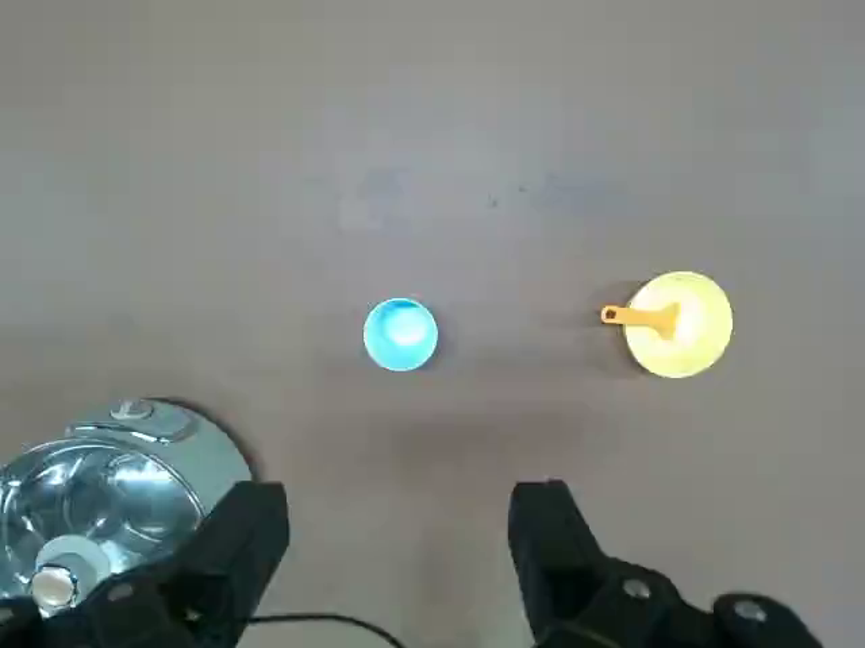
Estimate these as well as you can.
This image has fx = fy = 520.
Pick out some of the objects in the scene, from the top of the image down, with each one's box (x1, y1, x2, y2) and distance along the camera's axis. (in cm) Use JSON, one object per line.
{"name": "yellow bowl", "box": [624, 271, 733, 378], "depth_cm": 60.9}
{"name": "blue cup", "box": [364, 298, 438, 371], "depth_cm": 61.7}
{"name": "orange spoon", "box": [600, 302, 680, 340], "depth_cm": 59.6}

